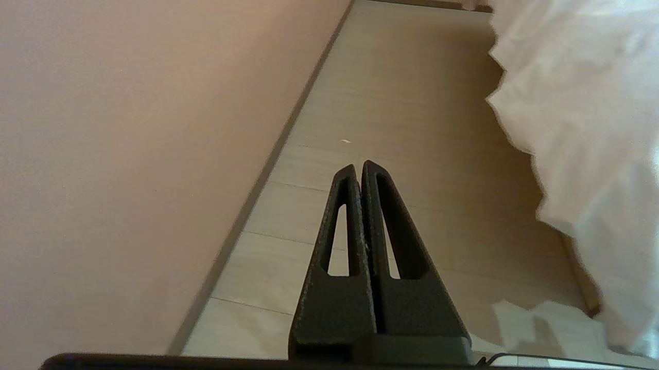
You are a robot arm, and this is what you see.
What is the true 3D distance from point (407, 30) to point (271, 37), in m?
Approximately 1.303 meters
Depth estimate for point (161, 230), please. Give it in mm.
Approximately 540 millimeters
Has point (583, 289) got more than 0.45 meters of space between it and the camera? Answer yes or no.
Yes
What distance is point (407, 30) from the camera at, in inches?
Approximately 75.5 inches
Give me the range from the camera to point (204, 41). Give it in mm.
Approximately 571 millimeters
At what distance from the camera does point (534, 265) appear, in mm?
Approximately 855 millimeters
